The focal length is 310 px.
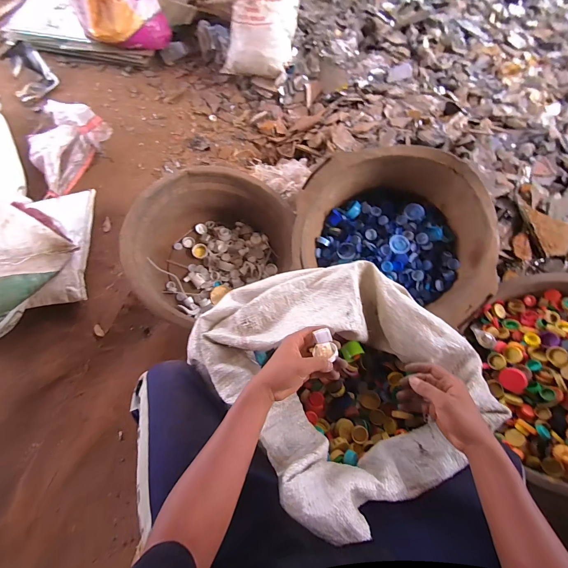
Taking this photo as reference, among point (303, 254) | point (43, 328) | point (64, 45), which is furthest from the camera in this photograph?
point (64, 45)

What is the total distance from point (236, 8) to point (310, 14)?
52.7 cm

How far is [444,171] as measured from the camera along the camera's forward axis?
88.9cm

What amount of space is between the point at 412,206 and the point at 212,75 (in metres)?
1.271

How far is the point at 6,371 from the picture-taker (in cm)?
100.6

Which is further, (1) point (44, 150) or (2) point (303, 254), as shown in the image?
(1) point (44, 150)

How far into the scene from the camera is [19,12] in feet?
5.815

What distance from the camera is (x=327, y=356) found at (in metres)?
0.475

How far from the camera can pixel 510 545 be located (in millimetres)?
391

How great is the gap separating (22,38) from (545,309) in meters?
2.636

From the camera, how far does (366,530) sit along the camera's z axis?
404 millimetres

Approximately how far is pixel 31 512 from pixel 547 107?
2290mm

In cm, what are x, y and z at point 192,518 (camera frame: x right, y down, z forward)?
(-10.7, 27.4, 36.6)

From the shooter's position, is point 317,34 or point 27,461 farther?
point 317,34

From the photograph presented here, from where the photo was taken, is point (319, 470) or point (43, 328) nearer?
point (319, 470)

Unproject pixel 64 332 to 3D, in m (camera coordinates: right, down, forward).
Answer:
(-0.738, 0.163, 1.053)

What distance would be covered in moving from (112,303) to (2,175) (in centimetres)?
75.7

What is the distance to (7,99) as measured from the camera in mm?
1505

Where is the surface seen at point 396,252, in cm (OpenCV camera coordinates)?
(34.6, -9.6, 95.8)

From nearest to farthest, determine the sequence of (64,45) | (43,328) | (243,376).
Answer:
1. (243,376)
2. (43,328)
3. (64,45)

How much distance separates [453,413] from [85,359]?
1083 mm

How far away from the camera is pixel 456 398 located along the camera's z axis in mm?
462

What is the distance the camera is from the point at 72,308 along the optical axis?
1.083 metres
